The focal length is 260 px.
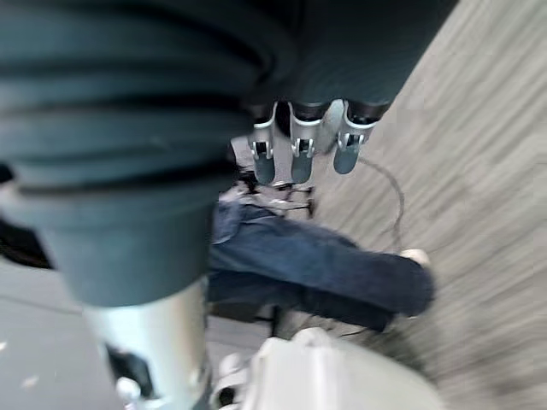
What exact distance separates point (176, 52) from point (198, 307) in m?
0.109

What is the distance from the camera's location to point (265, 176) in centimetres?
17.5

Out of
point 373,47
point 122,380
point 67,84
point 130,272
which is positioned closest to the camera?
point 67,84

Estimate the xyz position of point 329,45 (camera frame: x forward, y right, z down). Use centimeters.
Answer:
(6.4, 1.5, -4.2)

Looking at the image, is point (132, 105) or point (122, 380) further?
point (122, 380)

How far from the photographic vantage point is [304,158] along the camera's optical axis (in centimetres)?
16.8

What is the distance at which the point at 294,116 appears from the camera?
0.463 feet

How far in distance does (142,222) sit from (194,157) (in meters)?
0.023

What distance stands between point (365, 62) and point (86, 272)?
0.348 feet

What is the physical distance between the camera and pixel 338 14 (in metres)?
0.056

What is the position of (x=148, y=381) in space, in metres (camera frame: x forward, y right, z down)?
(0.125, -0.058, 0.081)

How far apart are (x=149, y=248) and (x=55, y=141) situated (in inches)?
1.45

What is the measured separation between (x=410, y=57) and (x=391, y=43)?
23mm

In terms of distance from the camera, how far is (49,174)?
0.179 feet

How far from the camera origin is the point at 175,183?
0.063 m

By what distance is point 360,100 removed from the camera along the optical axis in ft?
0.285

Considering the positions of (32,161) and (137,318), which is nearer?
(32,161)

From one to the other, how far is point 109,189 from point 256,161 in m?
0.112

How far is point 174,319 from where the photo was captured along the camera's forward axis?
0.377 feet

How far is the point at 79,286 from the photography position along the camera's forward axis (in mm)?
95

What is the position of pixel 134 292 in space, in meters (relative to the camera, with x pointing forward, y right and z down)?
(0.098, -0.050, 0.029)

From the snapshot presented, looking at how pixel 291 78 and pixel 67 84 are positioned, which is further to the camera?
pixel 291 78

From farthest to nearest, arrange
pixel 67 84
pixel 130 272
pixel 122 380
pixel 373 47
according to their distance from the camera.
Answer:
pixel 122 380
pixel 130 272
pixel 373 47
pixel 67 84
